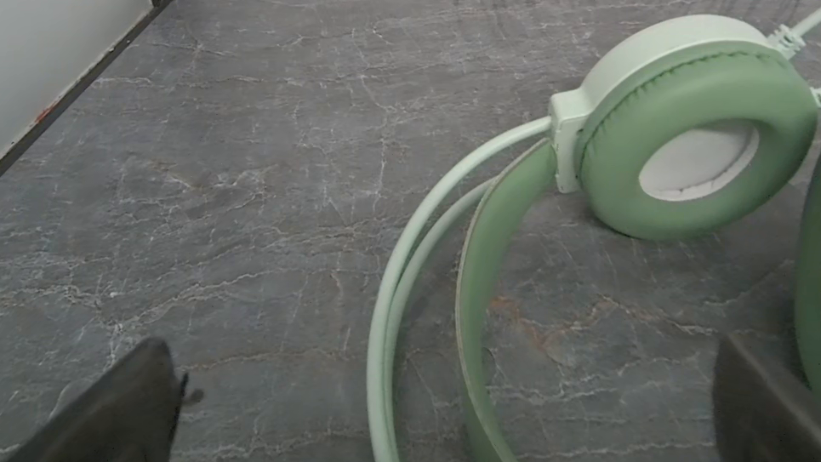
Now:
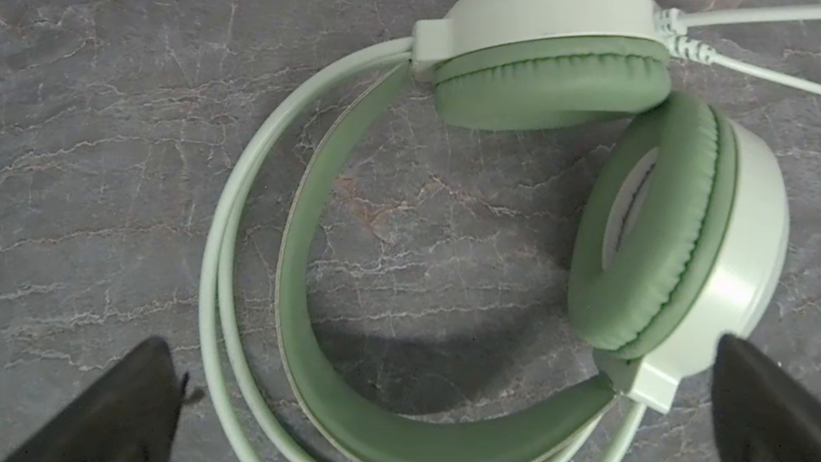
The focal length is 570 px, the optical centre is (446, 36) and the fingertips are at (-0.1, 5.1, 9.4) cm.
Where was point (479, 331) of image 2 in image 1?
out of view
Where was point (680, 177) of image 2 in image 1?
out of view
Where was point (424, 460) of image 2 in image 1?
out of view
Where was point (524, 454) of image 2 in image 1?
out of view
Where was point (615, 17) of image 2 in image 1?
[735, 34]
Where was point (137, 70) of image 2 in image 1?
[298, 214]
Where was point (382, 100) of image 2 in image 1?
[532, 175]
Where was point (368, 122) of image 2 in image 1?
[521, 202]
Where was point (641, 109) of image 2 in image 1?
[799, 128]
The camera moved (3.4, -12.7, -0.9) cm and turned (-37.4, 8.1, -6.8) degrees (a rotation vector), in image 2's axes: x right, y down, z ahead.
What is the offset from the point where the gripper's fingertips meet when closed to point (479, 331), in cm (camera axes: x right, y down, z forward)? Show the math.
Match in image 1: out of view, so can't triangulate
Depth by eye ≈ 25.8 cm
Right of the camera ≈ 1.5 cm
Down from the camera ≈ 12.4 cm
From the fingertips = (right, down, depth) − fingertips = (1.5, 12.4, 25.8) − (-0.1, 5.1, 9.4) = (1.6, 7.3, 16.4) cm
Between the fingers? no
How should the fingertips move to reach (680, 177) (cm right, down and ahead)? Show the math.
Match in image 1: out of view, so can't triangulate
Depth by eye ≈ 20.1 cm
Right of the camera ≈ 8.2 cm
Down from the camera ≈ 4.6 cm
From the fingertips = (right, down, depth) − fingertips = (8.2, 4.6, 20.1) − (-0.1, 5.1, 9.4) = (8.3, -0.5, 10.7) cm
Between the fingers? no
